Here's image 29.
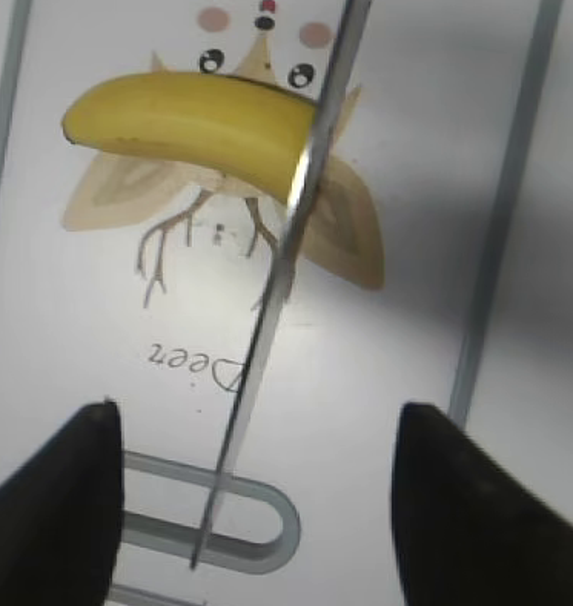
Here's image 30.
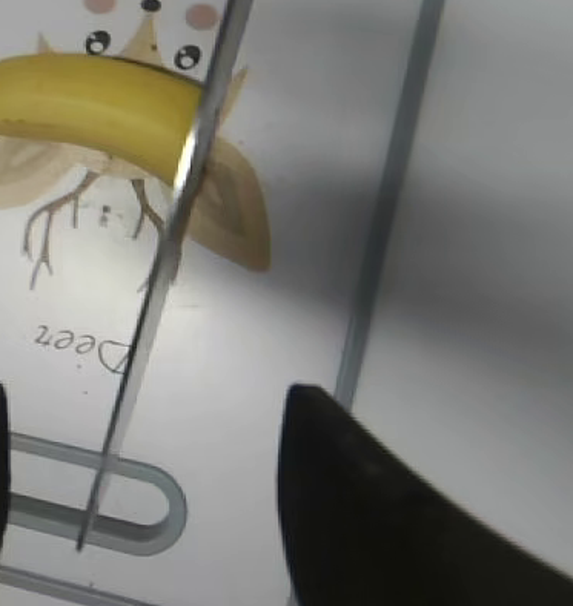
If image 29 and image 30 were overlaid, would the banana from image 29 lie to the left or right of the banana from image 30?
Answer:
Right
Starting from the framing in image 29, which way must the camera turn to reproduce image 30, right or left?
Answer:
Right
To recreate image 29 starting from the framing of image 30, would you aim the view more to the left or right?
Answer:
Left
